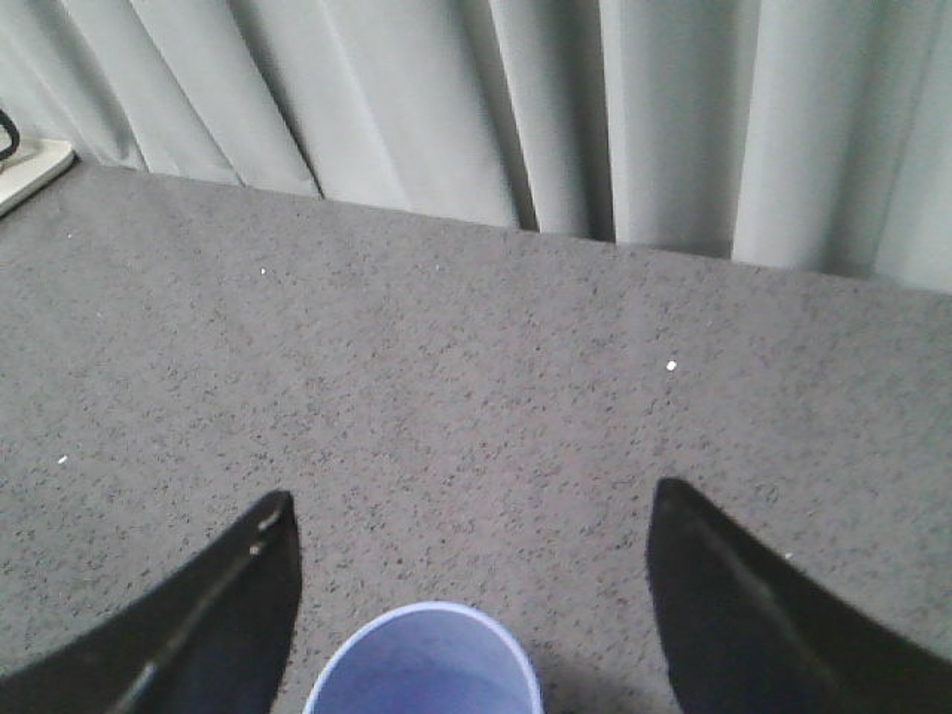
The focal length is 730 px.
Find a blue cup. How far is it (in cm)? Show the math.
Position in the image: (427, 658)
Endpoints: (332, 658), (527, 658)
Apparent size = 527 - 332 = 195 px
Real size: about 6.5 cm
Depth = focal length * real size / apparent size = 730 * 6.5 / 195 = 24.3 cm
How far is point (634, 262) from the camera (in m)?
0.514
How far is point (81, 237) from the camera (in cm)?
70.1
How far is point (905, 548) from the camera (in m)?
0.338
